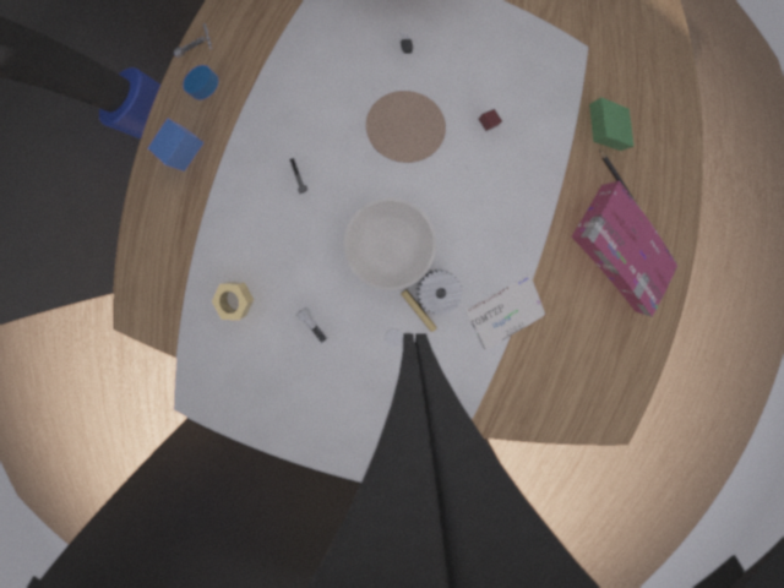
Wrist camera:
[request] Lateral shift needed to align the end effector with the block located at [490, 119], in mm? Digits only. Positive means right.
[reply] 94
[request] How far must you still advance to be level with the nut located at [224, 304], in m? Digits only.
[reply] 0.168
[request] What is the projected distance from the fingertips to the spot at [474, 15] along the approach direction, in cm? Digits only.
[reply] 25.1
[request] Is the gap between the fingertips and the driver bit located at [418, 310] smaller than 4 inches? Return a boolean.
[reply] False
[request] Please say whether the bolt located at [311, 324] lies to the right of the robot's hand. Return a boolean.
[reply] False
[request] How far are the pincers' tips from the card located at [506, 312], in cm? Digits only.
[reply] 23.2
